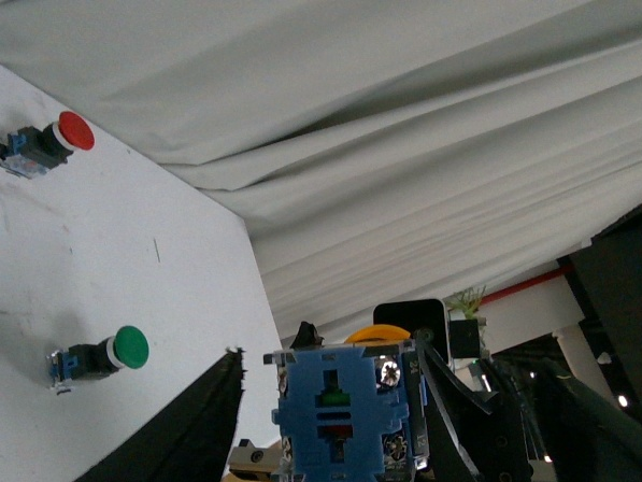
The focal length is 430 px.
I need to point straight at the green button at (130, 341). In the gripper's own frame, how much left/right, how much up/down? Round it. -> Left: 19 cm, down: 17 cm
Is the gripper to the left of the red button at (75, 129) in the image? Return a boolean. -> False
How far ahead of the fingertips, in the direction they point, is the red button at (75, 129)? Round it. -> 33 cm
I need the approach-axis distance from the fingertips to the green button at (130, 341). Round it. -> 21 cm
